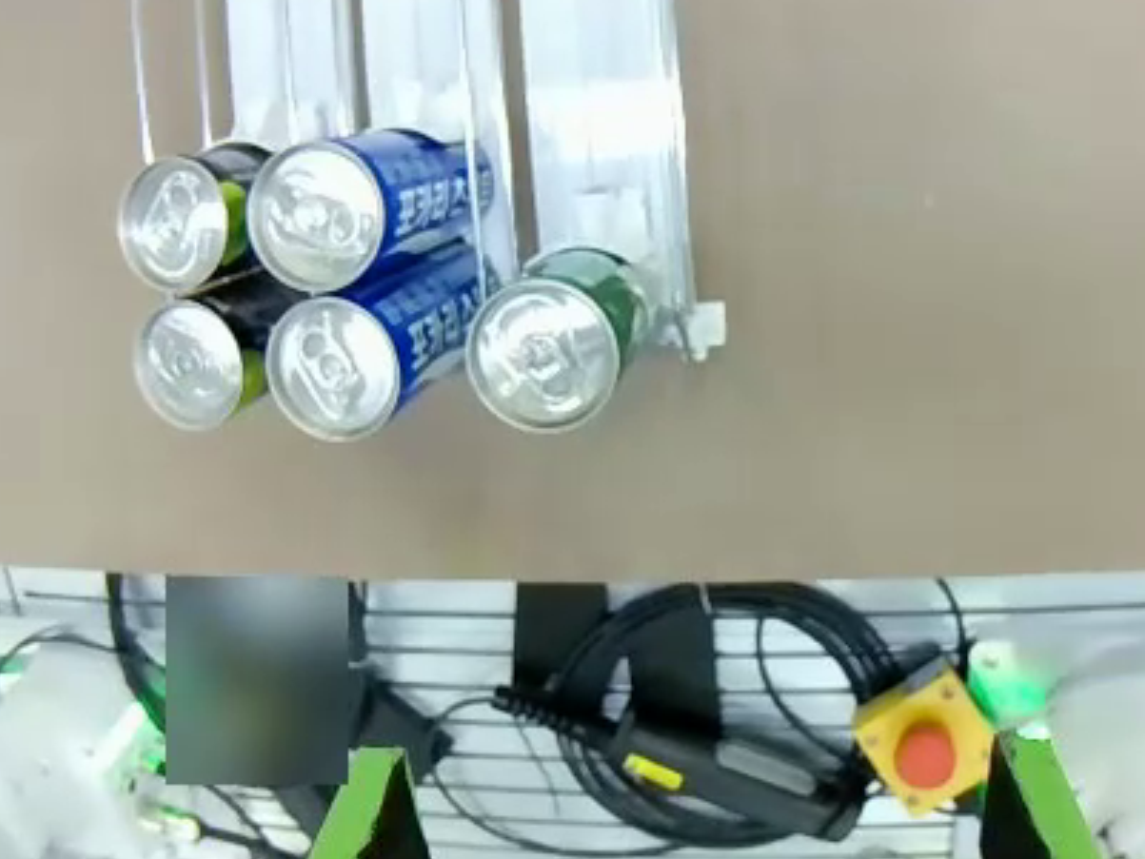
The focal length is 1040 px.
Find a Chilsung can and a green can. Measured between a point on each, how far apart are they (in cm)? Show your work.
Chilsung can: pixel (355, 201), depth ≈ 32.5 cm
Green can: pixel (558, 335), depth ≈ 33.4 cm
Gap across the image ≈ 8.2 cm
Depth gap = 33.4 − 32.5 = 0.9 cm
Distance = √(gap across the image² + depth gap²) = √(8.2² + 0.9²) = 8.2 cm
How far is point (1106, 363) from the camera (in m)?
0.47
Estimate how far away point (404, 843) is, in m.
0.12
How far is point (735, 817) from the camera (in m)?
0.72
